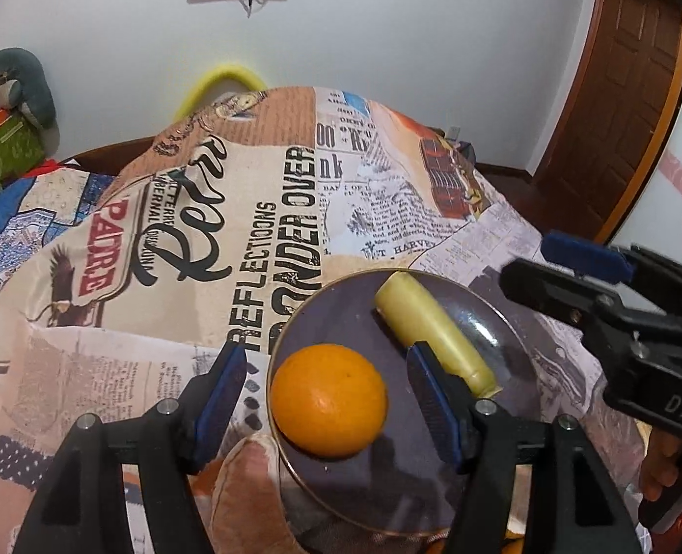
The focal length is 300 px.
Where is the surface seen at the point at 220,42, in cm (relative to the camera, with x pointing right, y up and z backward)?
(-48.7, 96.6, -89.1)

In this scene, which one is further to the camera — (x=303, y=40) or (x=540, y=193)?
(x=540, y=193)

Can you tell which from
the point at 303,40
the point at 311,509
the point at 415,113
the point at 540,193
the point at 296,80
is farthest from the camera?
the point at 540,193

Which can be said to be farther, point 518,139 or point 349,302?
point 518,139

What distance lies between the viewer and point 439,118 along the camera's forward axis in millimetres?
1487

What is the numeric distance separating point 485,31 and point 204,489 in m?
1.92

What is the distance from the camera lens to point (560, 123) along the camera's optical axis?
151.3 cm

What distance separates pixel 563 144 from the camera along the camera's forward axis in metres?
1.55

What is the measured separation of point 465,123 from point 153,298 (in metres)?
1.88

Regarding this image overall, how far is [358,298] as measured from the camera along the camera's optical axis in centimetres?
22.4

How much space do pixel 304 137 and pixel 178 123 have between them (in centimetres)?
32.7

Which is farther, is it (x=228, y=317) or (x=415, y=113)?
(x=415, y=113)

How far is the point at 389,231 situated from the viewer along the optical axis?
32.1 centimetres

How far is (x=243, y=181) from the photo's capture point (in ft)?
1.19

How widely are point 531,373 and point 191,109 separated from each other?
143.3cm

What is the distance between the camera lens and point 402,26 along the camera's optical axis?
102.4cm

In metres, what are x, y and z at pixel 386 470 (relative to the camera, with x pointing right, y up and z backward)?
(0.028, -0.115, -0.152)

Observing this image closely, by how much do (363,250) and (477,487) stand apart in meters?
0.25

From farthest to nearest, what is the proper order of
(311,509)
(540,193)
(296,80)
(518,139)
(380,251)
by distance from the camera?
1. (540,193)
2. (518,139)
3. (296,80)
4. (380,251)
5. (311,509)

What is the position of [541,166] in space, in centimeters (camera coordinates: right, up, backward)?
(152.8, 81.8, -181.0)

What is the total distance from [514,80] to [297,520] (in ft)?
6.97

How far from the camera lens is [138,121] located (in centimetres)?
100.5

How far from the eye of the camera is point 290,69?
1091 millimetres
